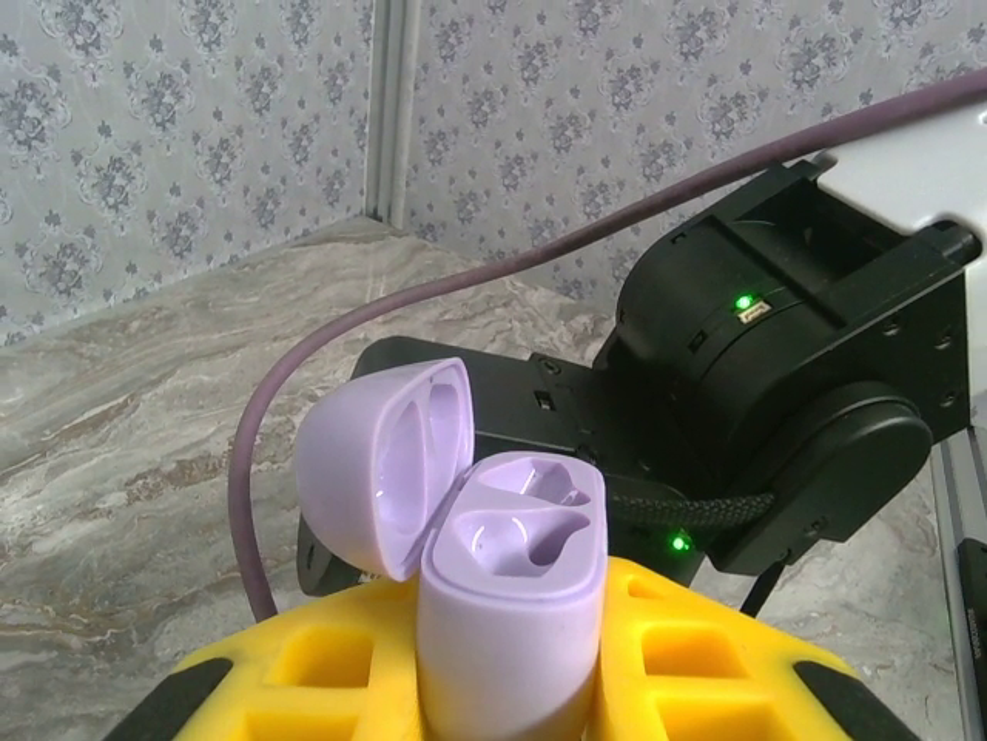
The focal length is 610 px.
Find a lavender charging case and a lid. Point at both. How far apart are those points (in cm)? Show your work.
Lavender charging case: pixel (501, 533), depth ≈ 7.4 cm
Lid: pixel (378, 425), depth ≈ 6.3 cm
Offset in the image plane ≈ 1.9 cm
Depth offset = 7.4 - 6.3 = 1.1 cm
Straight-line distance = sqrt(offset in the image plane^2 + depth offset^2) = sqrt(1.9^2 + 1.1^2) = 2.2 cm
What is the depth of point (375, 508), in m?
0.060
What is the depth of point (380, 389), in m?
0.069
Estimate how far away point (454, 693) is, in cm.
6.1
